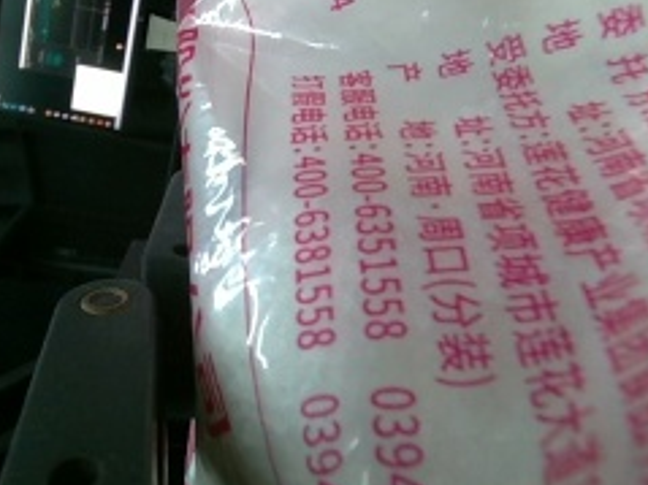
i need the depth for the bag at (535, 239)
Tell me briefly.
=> Somewhere near 8.0 cm.
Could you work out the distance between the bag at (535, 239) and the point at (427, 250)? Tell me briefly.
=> Around 1.4 cm.
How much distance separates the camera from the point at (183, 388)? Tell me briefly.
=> It's 8.0 cm away.
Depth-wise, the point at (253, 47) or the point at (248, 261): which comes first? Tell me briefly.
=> I'd say the point at (248, 261).
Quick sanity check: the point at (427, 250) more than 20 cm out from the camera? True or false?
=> false
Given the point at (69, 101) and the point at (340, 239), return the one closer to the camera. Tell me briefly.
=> The point at (340, 239) is closest.
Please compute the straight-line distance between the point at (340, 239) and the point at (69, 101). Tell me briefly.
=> About 152.7 cm.
